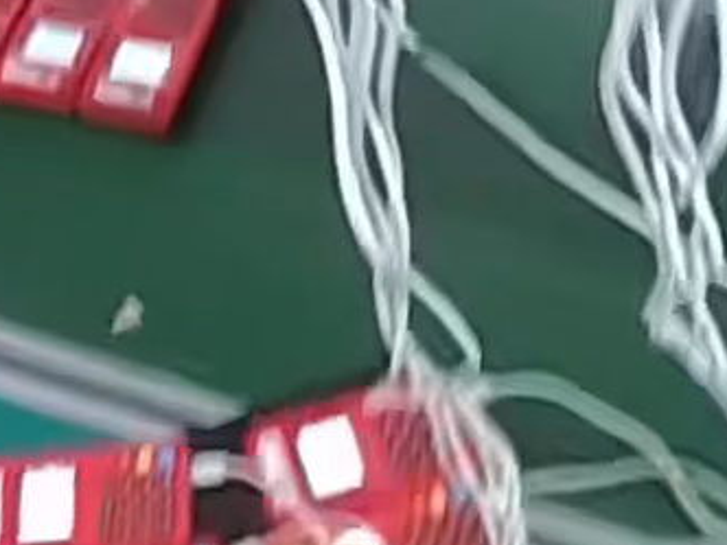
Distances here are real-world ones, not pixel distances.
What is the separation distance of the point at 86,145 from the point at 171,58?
0.301 ft

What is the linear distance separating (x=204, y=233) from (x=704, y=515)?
40.5cm

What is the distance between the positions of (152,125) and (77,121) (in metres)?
0.064

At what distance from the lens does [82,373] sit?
1.164m

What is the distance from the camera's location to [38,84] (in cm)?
101.8

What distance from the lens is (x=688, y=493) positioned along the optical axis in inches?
33.38

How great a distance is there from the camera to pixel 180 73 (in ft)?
3.306

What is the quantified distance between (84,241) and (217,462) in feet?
1.031

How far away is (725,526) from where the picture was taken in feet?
2.744

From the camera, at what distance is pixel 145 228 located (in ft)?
3.559

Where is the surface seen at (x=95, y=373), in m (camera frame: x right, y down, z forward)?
(-0.206, 0.077, 1.167)

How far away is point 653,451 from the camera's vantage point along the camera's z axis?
86.1 cm

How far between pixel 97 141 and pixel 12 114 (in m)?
0.063

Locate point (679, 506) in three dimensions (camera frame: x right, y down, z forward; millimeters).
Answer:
(173, 128, 850)

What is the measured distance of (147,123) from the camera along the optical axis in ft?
3.278

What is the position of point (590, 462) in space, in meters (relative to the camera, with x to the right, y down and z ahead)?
(0.128, 0.107, 0.876)

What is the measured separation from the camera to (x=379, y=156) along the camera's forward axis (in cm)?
45.0
